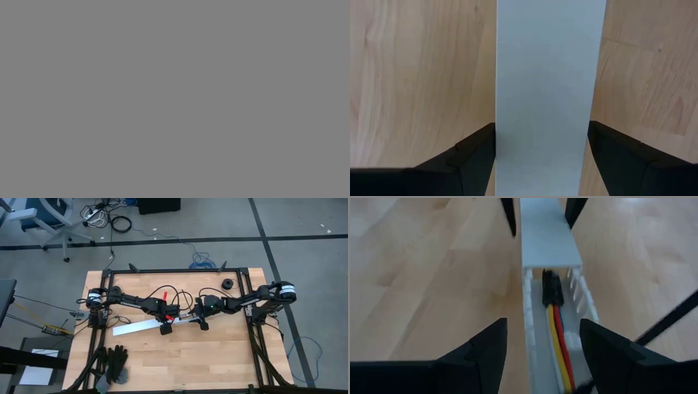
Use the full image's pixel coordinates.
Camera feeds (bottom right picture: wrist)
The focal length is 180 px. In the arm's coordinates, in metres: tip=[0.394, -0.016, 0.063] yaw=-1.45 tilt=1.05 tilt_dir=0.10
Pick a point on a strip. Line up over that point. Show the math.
Strip: at (545, 236)
Going straight down, the gripper lands at: (535, 355)
Gap right in the image: about 0.008 m
Gap up in the image: about 0.099 m
Image right, in the arm's axes = (cos(yaw), sin(yaw)) = (cos(-1.45), sin(-1.45)) = (0.121, -0.993)
Image up, in the arm's axes = (-sin(yaw), cos(yaw)) = (0.993, 0.121)
Move = gap right * image right + gap up * image up = 0.008 * (0.121, -0.993) + 0.099 * (0.993, 0.121) = (0.099, 0.004) m
New position = tip + move = (0.394, -0.016) + (0.099, 0.004) = (0.493, -0.012) m
Distance to move = sqrt(0.099^2 + 0.004^2) = 0.099 m
Lined up to begin with (within 0.02 m)? 0.099 >= 0.02, so no
